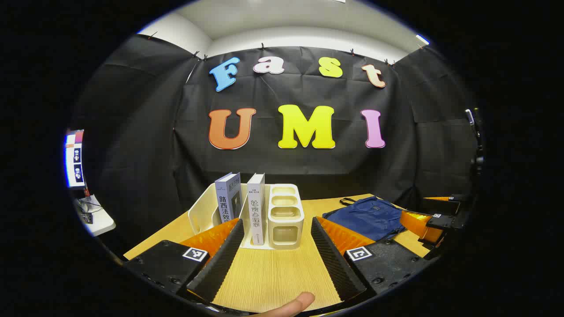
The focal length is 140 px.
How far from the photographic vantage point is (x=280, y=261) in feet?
0.898

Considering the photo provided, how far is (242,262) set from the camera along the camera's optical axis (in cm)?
25.9

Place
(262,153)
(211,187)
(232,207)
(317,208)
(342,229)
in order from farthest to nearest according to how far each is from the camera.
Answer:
(262,153) → (317,208) → (211,187) → (232,207) → (342,229)

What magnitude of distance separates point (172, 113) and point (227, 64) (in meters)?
0.562

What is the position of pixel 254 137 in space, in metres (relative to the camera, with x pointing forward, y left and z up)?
(0.753, 0.148, 0.146)

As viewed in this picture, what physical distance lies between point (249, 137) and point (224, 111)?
0.249m

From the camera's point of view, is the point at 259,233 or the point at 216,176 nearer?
the point at 259,233

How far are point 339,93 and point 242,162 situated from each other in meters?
0.788

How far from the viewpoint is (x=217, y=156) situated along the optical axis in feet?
2.426

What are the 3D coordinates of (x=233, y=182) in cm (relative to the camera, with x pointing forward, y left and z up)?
(35.8, 12.8, -6.7)

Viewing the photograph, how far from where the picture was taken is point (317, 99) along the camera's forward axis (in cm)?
76.3

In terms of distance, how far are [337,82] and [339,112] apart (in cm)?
26.5

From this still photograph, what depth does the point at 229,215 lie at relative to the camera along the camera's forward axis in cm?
29.5

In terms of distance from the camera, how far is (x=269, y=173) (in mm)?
756

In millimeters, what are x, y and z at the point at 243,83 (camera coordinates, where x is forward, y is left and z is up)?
(748, 240, 557)

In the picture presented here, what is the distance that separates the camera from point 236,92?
2.449ft

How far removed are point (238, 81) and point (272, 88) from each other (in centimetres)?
24.2

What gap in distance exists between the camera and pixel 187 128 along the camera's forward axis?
70.8cm

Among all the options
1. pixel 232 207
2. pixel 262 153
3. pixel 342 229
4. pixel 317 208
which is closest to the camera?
pixel 342 229

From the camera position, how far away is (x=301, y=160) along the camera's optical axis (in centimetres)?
76.6

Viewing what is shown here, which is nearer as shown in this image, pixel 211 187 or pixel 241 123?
pixel 211 187

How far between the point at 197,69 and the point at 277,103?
0.738m
